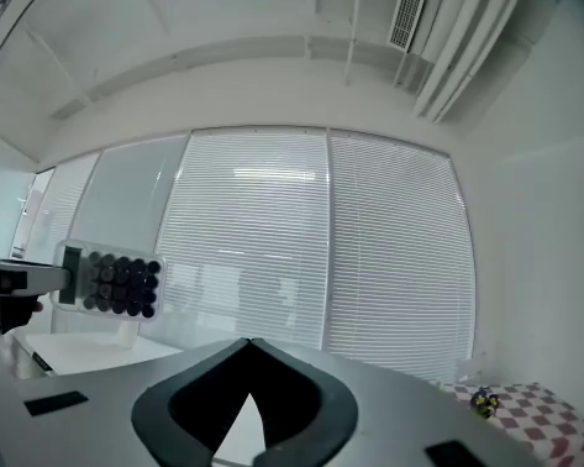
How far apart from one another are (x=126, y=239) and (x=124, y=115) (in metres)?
1.32

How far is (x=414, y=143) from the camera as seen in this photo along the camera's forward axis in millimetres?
1218

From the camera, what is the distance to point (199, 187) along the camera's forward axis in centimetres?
103.6

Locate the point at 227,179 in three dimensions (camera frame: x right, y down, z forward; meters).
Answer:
(-0.379, -0.329, 1.057)

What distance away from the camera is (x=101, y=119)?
3.838 feet

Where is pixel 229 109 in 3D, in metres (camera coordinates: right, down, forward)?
(-0.438, -0.939, 1.204)

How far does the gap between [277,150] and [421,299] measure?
1.21 meters

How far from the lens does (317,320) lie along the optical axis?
863 millimetres

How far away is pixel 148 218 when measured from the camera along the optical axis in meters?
0.95

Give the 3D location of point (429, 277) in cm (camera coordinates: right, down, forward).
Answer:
(78.3, 23.5, 95.3)

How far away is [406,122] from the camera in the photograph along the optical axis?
126.0 centimetres

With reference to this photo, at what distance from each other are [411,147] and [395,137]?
13.9 cm

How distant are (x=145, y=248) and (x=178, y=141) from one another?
0.82 metres

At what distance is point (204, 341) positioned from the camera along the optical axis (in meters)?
0.79

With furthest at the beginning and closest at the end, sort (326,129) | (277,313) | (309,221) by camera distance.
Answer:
1. (326,129)
2. (309,221)
3. (277,313)

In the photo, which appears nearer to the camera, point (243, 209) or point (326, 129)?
point (243, 209)

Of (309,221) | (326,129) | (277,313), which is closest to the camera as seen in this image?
(277,313)

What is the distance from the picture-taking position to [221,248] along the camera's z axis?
936 millimetres

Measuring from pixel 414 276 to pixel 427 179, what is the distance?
0.66 meters

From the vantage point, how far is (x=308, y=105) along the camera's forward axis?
1243mm

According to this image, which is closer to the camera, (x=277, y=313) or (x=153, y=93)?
(x=277, y=313)

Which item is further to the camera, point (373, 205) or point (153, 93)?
point (153, 93)

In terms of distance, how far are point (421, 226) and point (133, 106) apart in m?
2.54
